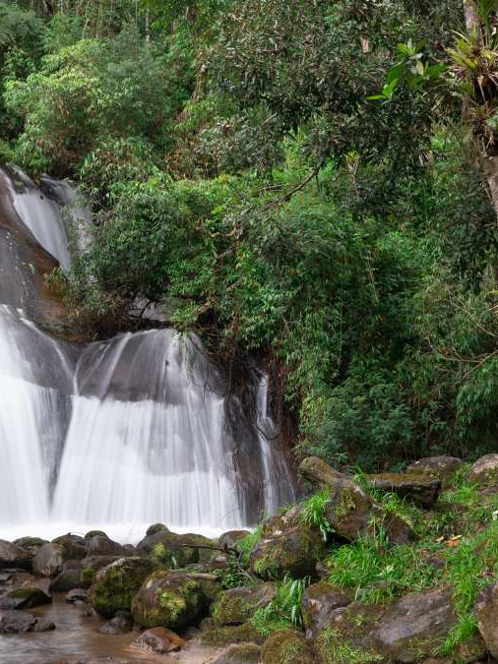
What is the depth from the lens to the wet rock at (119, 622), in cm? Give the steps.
Edges: (99, 627), (134, 627)
Real size across the line of sight ≈ 30.3 cm
Size in pixels = 134 − 99 = 35 px
Focal length ≈ 930 px
Distance = focal length × real size / size in pixels = 930 × 30.3 / 35 = 805.1 cm
